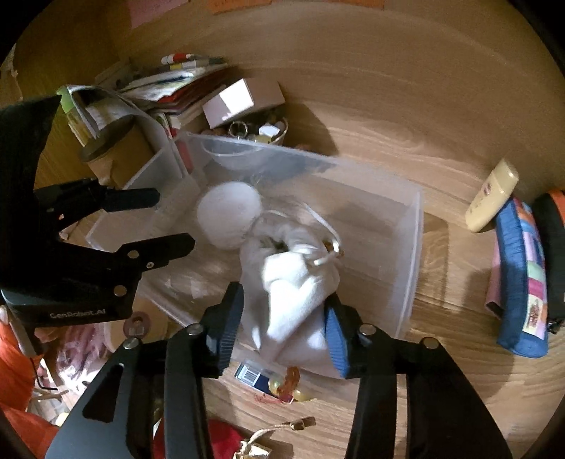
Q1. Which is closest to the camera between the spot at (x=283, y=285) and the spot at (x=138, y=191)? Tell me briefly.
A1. Should be the spot at (x=283, y=285).

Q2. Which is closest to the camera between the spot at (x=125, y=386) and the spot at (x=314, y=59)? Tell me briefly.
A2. Should be the spot at (x=125, y=386).

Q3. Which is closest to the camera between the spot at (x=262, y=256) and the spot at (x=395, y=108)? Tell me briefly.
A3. Should be the spot at (x=262, y=256).

